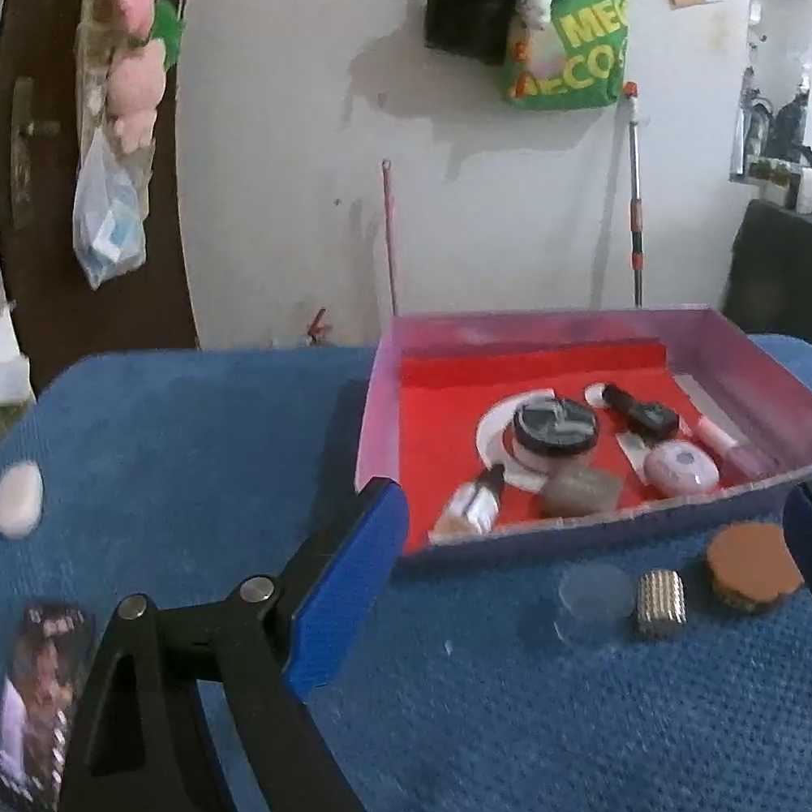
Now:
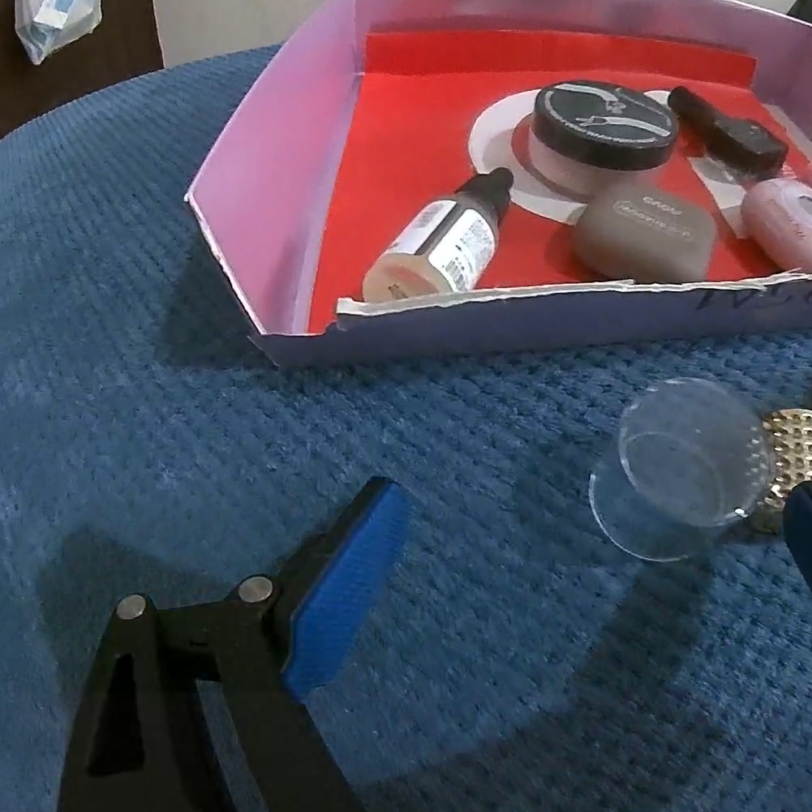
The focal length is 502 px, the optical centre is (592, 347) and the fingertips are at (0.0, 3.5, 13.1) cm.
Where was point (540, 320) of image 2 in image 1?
[523, 542]
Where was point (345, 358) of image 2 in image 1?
[428, 565]
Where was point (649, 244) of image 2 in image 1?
[582, 499]
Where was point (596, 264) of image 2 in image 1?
[553, 512]
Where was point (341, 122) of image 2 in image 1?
[393, 425]
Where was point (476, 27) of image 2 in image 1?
[472, 352]
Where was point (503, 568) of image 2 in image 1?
[512, 659]
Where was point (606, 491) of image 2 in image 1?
[563, 623]
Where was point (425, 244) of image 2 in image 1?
[465, 510]
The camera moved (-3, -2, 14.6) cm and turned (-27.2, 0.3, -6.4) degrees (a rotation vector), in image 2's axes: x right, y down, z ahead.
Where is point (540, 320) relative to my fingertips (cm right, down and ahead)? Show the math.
In image 1: (523, 542)
Lens distortion: too large to triangulate
Depth by eye ≈ 13.0 cm
Right of the camera = (x - centre x) * depth / focal length = (540 - 592) * 13.0 / 502 = -1.3 cm
Down from the camera = (y - centre y) * depth / focal length = (320 - 347) * 13.0 / 502 = -0.7 cm
Offset = (right, down, depth) - fingertips = (-1.3, -0.7, 13.0) - (0.0, 3.5, 13.1) = (-1.3, -4.2, -0.1) cm
Would closing now pinch that exact spot? no
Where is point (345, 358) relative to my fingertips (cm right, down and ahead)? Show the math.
In image 1: (428, 565)
Lens distortion: too large to triangulate
Depth by eye ≈ 13.1 cm
Right of the camera ≈ -7.1 cm
Down from the camera ≈ 0.3 cm
Offset = (right, down, depth) - fingertips = (-7.1, 0.3, 13.1) - (0.0, 3.5, 13.1) = (-7.1, -3.2, 0.0) cm
Would closing now pinch that exact spot? no
